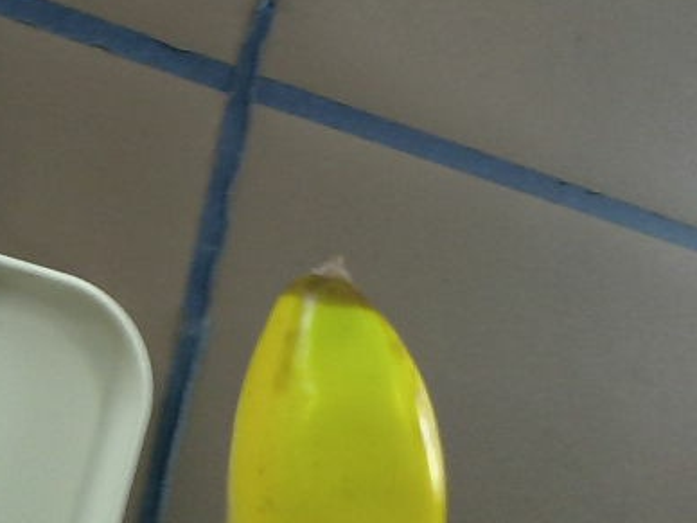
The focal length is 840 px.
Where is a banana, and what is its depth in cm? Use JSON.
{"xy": [335, 478], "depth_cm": 15.2}
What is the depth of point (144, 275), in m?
0.26
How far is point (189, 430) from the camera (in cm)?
26.2
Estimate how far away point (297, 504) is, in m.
0.15
